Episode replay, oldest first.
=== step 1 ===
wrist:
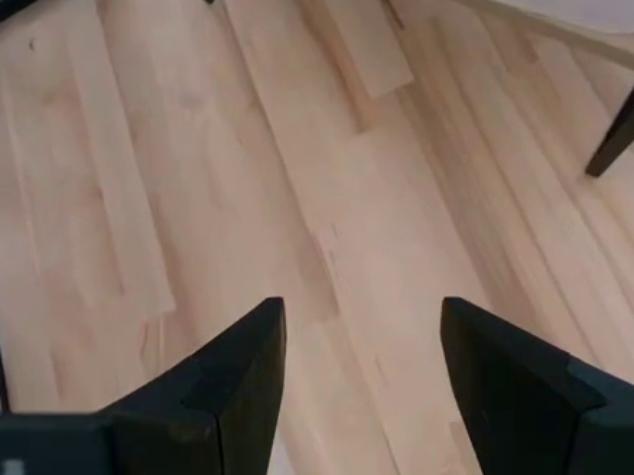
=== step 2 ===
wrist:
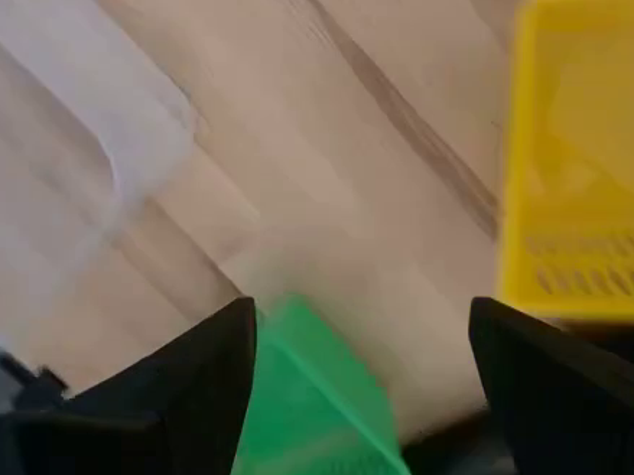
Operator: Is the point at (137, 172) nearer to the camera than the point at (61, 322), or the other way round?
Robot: point at (137, 172)
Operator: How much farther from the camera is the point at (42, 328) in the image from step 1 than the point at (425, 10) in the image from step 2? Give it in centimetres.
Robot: 26.5
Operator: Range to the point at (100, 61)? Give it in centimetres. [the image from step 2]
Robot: 23.3
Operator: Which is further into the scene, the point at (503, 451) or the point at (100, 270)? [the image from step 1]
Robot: point at (100, 270)
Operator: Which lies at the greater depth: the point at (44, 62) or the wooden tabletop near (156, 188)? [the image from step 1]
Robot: point at (44, 62)
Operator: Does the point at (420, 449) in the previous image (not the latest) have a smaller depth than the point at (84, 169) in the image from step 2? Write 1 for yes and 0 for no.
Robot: 0
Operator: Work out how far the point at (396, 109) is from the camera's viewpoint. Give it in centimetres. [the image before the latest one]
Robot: 40.4
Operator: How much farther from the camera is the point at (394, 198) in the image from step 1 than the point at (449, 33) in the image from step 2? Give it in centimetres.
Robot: 19.5
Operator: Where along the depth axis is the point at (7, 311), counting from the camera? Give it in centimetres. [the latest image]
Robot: 33.0
